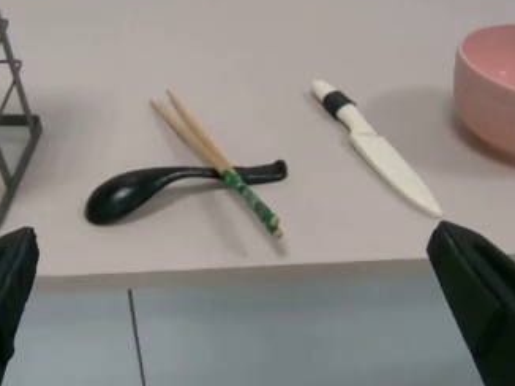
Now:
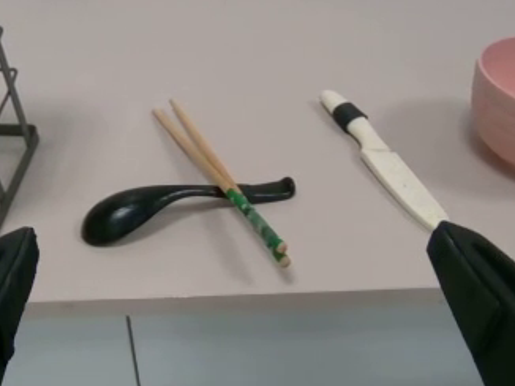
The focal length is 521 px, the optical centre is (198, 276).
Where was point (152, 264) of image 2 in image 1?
[153, 240]
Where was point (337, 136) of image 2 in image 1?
[327, 122]
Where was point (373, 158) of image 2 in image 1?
[361, 142]
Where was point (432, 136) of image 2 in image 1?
[417, 122]
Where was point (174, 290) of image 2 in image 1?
[174, 263]
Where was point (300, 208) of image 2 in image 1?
[293, 187]
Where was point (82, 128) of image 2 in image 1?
[84, 118]
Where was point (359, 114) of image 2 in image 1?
[348, 101]
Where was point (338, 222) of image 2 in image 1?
[329, 200]
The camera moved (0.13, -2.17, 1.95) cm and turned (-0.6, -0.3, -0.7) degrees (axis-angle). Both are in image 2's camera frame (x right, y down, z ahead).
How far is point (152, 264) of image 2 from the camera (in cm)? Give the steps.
In image 1: (153, 240)
Lens distortion: small
With the camera's turn undone = (153, 240) rotated by (0.6, 0.3, 0.7) degrees = (156, 234)
Disparity in y = 234 - 264 = -30 px
Pixels from centre = 234 - 276 = -42 px
Depth = (focal length * move down - pixels from centre * move ahead) / disparity = (521 * (-2.17) - (-42) * 1.95) / (-30) = (-1130.57 - (-81.9)) / (-30) = -1048.67 / (-30) = 35.0 cm
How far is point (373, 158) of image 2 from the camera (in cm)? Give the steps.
In image 1: (361, 142)
Lens distortion: small
With the camera's turn undone = (361, 142) rotated by (0.6, 0.3, 0.7) degrees = (366, 138)
Disparity in y = 138 - 158 = -20 px
Pixels from centre = 138 - 276 = -138 px
Depth = (focal length * move down - pixels from centre * move ahead) / disparity = (521 * (-2.17) - (-138) * 1.95) / (-20) = (-1130.57 - (-269.1)) / (-20) = -861.47 / (-20) = 43.1 cm
